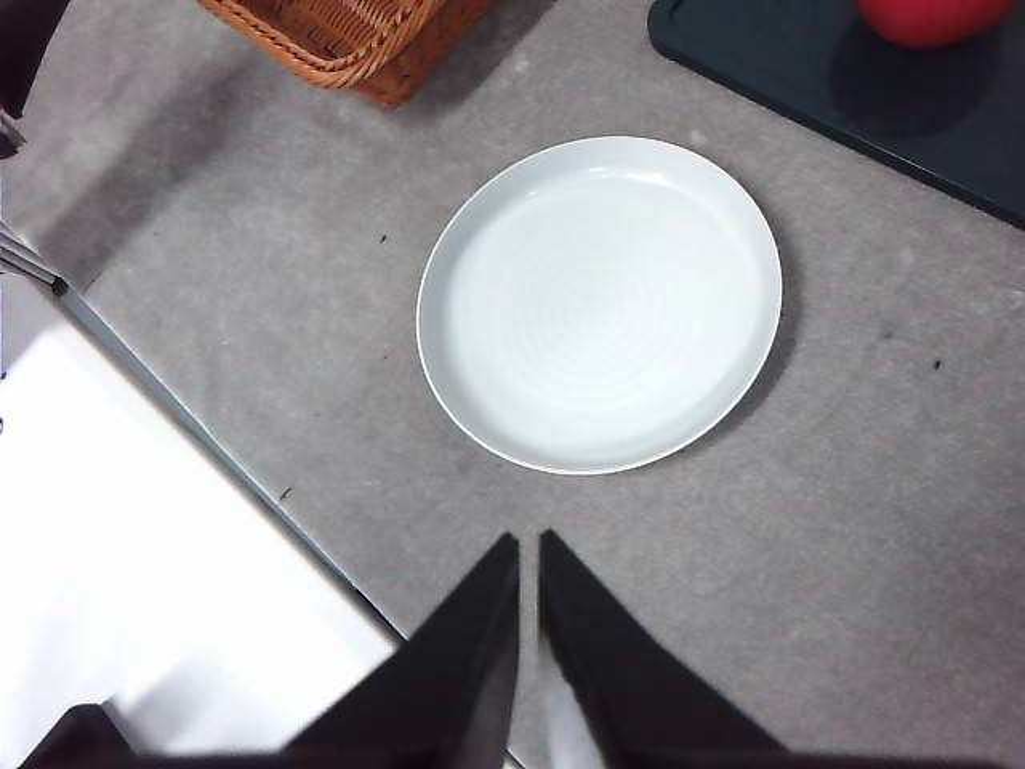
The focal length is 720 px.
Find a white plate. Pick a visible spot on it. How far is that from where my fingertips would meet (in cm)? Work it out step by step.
Where the fingertips would meet: pixel (531, 555), depth ≈ 12.3 cm
White plate: pixel (602, 287), depth ≈ 37.7 cm
Forward = object depth - fingertip depth = 37.7 - 12.3 = 25.4 cm
Right of the fingertips ≈ 4.0 cm
Down from the fingertips ≈ -7.9 cm
Distance = √(forward² + right² + down²) = √(25.4² + 4.0² + (-7.9)²) = 26.9 cm
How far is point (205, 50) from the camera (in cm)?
52.7
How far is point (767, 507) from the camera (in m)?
0.324
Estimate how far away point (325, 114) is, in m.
0.475
